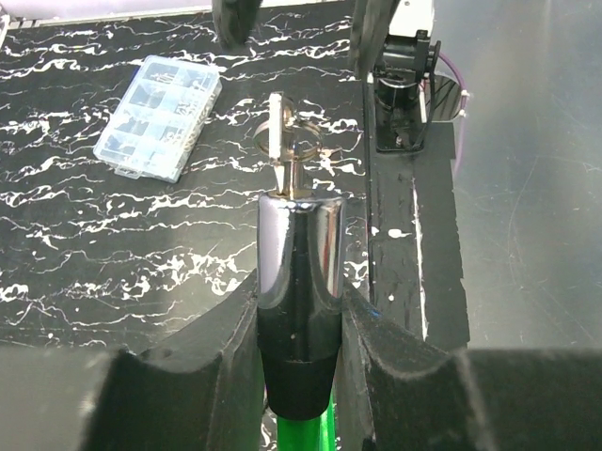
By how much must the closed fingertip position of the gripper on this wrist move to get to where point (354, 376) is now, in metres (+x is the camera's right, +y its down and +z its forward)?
(0.011, 0.010, -0.071)

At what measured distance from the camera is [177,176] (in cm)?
63.0

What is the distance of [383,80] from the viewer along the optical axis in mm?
557

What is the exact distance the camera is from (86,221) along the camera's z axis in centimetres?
63.1

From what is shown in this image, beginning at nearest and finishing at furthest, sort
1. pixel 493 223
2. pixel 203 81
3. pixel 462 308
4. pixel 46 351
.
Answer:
1. pixel 46 351
2. pixel 462 308
3. pixel 493 223
4. pixel 203 81

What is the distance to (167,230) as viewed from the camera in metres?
0.608

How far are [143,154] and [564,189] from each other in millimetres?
613

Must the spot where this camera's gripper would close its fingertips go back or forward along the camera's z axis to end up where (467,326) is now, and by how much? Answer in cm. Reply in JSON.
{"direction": "forward", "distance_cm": 35.8}

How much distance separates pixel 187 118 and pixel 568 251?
1.883ft

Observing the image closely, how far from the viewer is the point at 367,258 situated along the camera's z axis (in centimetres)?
55.7

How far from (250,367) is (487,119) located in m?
0.629

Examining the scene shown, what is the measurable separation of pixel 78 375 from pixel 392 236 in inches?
21.68

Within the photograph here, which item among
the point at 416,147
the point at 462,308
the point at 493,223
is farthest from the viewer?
the point at 416,147

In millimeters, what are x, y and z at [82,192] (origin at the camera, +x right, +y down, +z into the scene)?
(-350, -53, 651)

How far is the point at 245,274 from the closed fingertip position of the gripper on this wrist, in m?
0.429

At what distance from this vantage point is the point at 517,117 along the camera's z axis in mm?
608

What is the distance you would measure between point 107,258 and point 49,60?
444 mm

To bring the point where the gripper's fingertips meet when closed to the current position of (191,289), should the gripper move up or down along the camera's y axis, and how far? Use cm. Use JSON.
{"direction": "down", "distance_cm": 7.1}

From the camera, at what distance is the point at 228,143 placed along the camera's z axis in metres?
0.652

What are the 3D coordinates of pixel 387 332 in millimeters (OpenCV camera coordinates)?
(19, 23, 87)

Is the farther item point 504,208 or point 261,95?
point 261,95

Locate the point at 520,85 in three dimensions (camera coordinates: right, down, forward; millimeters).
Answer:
(344, -220, 630)

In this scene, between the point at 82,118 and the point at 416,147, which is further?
the point at 82,118

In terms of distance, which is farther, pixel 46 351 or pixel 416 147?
pixel 416 147

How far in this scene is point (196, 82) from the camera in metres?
0.655

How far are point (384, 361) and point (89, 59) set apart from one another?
34.24 inches

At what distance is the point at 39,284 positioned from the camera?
601 millimetres
